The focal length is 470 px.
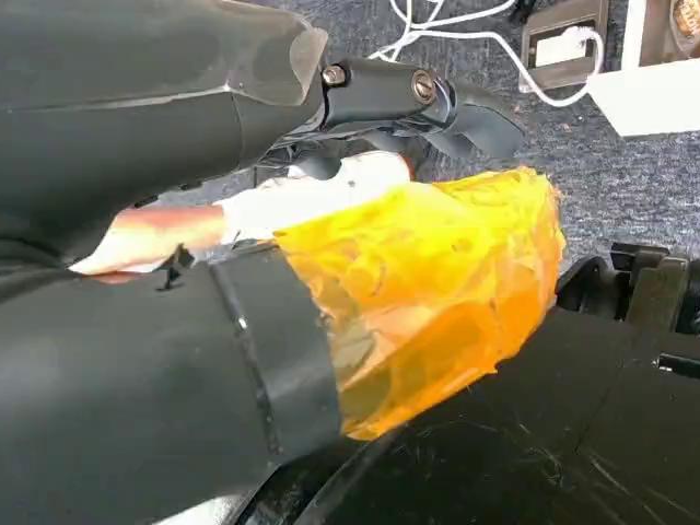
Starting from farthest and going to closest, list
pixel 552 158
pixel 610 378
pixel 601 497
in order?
pixel 552 158 → pixel 610 378 → pixel 601 497

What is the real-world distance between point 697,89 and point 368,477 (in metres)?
0.557

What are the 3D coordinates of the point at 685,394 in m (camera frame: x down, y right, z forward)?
(0.038, 0.097, 0.125)

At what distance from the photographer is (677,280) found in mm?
172

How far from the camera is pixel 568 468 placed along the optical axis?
0.111 metres

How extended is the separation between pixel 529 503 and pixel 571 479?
0.041 feet

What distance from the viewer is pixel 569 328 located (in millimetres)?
166

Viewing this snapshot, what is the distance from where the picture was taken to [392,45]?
93.1 cm

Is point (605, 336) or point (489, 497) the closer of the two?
point (489, 497)

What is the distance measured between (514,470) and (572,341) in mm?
62

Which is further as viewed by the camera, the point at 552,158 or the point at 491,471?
the point at 552,158

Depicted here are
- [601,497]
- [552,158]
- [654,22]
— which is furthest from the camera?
[552,158]

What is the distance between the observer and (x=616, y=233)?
24.06 inches

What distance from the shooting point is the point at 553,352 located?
6.09 inches

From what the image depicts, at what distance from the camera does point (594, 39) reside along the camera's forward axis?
2.074 feet

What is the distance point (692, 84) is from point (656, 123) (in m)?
0.103

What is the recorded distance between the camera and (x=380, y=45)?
954 millimetres

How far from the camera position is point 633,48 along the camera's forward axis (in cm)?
48.8

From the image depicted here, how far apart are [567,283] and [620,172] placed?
19.85 inches

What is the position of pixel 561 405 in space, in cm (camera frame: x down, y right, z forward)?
(4.2, 6.2, 13.1)

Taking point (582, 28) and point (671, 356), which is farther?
point (582, 28)

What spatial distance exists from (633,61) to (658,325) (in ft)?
1.478

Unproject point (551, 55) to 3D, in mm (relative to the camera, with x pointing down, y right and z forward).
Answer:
(-315, 305, 681)
